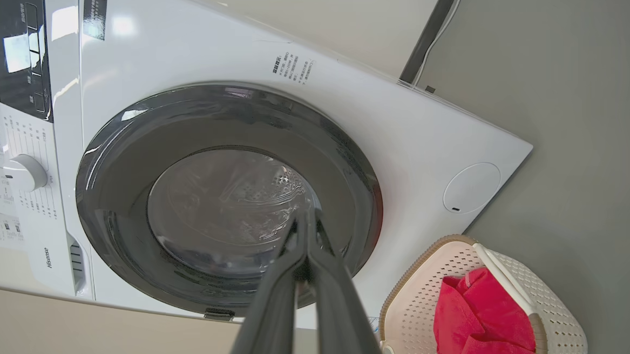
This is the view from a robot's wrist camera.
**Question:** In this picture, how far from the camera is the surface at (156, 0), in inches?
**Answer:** Along the camera's viewing axis, the surface at (156, 0) is 10.4 inches out.

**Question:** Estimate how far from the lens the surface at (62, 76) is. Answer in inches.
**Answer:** The surface at (62, 76) is at a depth of 11.6 inches.

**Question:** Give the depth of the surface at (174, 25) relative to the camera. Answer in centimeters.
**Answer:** Looking through the camera, the surface at (174, 25) is about 27.7 centimeters away.

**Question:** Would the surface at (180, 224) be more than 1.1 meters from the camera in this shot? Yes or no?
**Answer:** No.

